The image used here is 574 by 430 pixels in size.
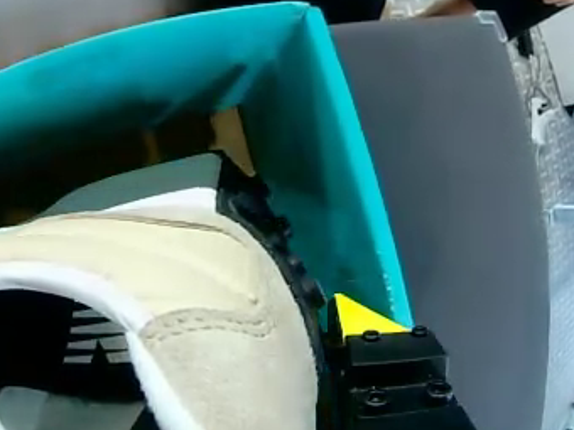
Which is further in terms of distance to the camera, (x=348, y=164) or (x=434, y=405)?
(x=348, y=164)

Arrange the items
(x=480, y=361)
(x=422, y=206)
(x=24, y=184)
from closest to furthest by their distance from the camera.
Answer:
(x=24, y=184), (x=422, y=206), (x=480, y=361)

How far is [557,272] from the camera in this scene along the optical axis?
1.516 m

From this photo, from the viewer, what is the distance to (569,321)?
1609 mm

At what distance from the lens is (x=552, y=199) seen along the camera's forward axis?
146.5 centimetres

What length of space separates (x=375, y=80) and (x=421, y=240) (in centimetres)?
14.5

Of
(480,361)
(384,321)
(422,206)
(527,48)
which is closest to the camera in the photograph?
(384,321)

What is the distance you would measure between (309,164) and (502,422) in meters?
0.479

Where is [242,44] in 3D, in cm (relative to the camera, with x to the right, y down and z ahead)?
(-1.8, -6.5, 12.6)

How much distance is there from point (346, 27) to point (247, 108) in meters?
0.131

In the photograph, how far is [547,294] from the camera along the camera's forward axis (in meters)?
0.369

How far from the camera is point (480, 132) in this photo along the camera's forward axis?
31.5 cm

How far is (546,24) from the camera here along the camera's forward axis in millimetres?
1366

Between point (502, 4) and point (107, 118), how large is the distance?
2.538 feet

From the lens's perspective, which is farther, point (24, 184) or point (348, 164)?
point (24, 184)

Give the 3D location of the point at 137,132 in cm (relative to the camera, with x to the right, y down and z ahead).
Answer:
(-9.7, -5.1, 21.1)

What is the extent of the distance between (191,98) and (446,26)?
0.276m

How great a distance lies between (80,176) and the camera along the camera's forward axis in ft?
0.678

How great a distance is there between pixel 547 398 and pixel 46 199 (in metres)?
2.634

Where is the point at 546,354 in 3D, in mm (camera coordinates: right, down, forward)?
(362, 218, 382)

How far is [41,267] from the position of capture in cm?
6.6

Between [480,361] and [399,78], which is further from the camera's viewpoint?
[480,361]

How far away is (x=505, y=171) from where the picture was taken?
329 mm
